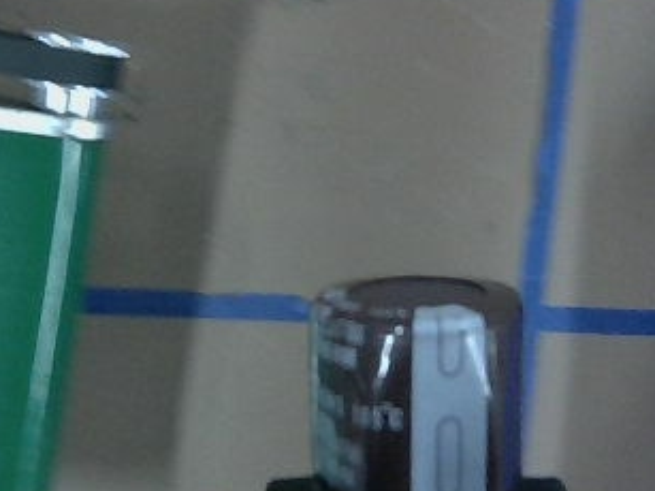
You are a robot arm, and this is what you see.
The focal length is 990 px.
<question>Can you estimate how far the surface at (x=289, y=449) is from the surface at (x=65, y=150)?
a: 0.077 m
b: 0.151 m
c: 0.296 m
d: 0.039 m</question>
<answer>b</answer>
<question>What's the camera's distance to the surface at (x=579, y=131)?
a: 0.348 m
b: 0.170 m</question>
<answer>a</answer>
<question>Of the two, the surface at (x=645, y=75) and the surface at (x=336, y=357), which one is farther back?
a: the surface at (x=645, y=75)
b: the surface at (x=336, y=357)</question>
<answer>a</answer>
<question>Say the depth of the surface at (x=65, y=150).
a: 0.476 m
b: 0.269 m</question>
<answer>b</answer>
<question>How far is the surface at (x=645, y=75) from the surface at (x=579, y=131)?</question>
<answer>0.031 m</answer>
